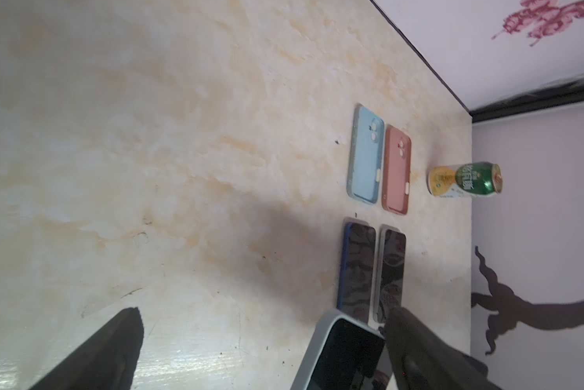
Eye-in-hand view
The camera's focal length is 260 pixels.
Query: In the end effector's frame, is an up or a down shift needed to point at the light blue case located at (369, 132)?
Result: down
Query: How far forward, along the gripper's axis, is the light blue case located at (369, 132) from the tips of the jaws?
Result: roughly 38.4 centimetres
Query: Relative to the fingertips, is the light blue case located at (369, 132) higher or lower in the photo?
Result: higher
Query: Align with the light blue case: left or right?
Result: right
